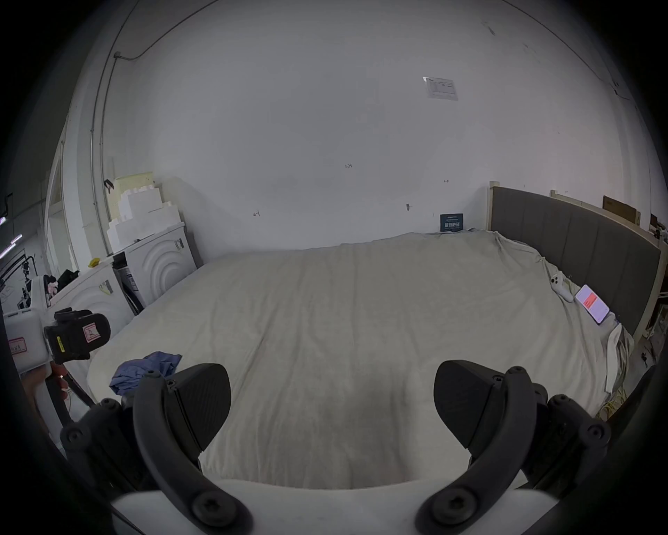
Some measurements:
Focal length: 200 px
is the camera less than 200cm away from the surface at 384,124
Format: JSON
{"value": true}

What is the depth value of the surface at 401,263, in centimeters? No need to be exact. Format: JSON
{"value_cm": 81}

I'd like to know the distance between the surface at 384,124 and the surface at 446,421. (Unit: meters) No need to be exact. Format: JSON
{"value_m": 1.30}

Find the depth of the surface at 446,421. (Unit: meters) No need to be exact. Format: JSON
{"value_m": 0.06}

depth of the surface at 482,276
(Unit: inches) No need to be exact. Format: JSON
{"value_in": 24}

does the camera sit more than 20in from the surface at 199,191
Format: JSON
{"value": true}

